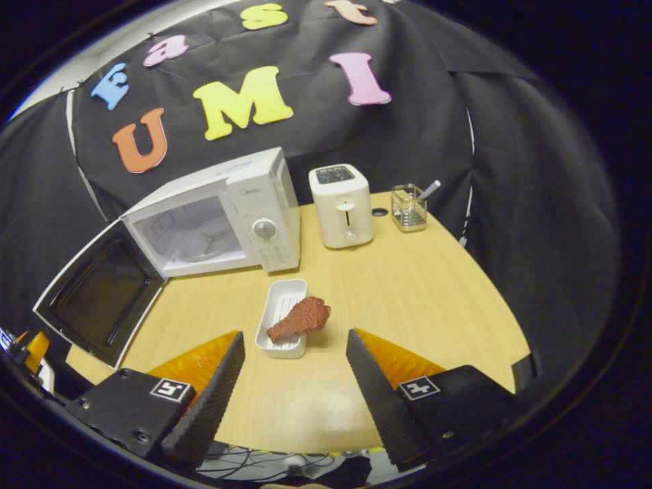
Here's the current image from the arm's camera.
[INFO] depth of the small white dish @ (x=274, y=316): 361 mm
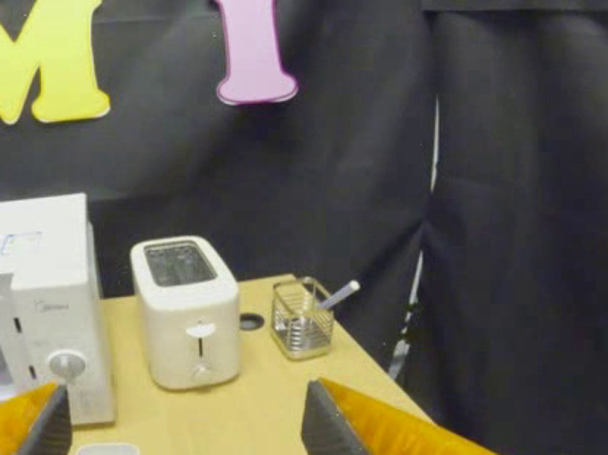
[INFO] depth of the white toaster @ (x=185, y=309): 558 mm
